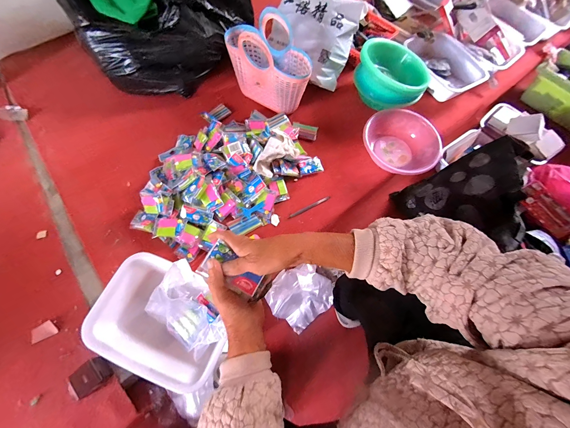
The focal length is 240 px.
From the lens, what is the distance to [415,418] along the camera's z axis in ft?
0.72

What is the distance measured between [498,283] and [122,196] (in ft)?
2.77

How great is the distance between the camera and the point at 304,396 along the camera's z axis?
695mm

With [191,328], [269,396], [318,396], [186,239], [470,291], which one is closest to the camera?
[470,291]

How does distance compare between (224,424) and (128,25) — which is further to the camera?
(128,25)

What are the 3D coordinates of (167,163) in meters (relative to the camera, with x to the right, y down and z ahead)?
(-0.336, -0.145, 0.690)

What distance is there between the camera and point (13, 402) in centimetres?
51.5

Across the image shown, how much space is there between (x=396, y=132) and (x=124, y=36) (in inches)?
34.05

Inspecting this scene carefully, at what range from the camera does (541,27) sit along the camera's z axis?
3.369 ft

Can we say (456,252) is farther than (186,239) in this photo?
No

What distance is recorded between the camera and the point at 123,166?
0.74m

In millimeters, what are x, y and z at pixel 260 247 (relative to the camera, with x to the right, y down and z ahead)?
(-32, 44, 310)

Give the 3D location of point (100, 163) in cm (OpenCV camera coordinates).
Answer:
(-56.6, -15.3, 73.7)

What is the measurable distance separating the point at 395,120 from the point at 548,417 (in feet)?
2.56

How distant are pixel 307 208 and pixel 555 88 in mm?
1270

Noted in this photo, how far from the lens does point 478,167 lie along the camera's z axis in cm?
69.5

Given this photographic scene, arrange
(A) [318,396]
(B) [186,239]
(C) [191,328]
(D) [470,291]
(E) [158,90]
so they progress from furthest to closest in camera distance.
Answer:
(E) [158,90], (A) [318,396], (B) [186,239], (C) [191,328], (D) [470,291]

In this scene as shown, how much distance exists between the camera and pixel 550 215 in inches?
32.00

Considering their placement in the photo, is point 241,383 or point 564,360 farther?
point 241,383

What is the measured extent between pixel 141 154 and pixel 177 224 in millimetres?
300

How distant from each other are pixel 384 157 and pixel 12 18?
1347 millimetres

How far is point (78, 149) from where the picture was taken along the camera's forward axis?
29.50 inches

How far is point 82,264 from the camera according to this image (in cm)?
62.4
